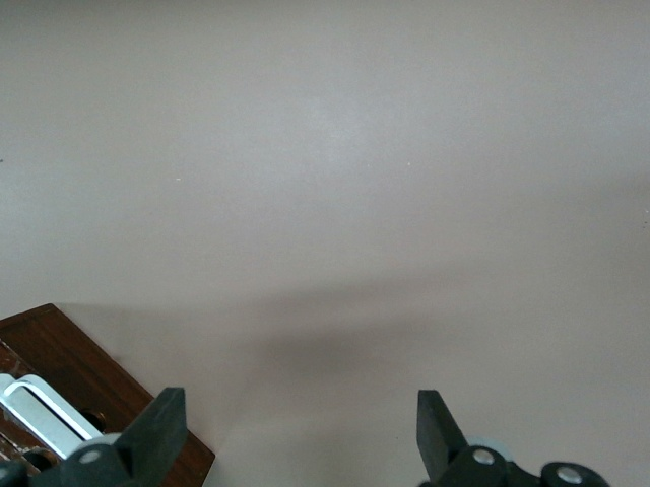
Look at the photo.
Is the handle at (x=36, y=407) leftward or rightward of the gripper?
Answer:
Left.
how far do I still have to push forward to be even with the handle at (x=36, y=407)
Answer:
0.258 meters.
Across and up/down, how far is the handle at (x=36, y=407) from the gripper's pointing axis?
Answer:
Left by 0.317 meters, then down by 0.172 meters.
